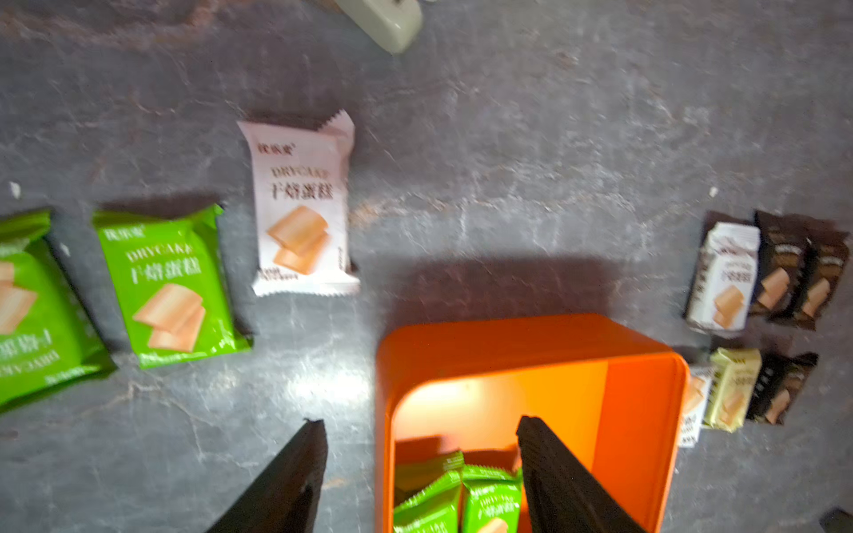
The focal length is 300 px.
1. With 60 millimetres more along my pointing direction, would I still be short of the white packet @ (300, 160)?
Yes.
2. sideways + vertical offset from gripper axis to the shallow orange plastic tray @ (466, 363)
Right by 22 millimetres and down by 24 millimetres.
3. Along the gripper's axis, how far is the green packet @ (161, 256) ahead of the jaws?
67 millimetres.
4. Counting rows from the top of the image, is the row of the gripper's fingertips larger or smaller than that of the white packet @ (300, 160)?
Larger.
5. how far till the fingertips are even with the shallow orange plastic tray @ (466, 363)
53 millimetres.
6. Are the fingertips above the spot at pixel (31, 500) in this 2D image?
Yes.
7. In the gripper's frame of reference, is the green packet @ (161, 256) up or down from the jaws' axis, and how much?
Up by 27 millimetres.
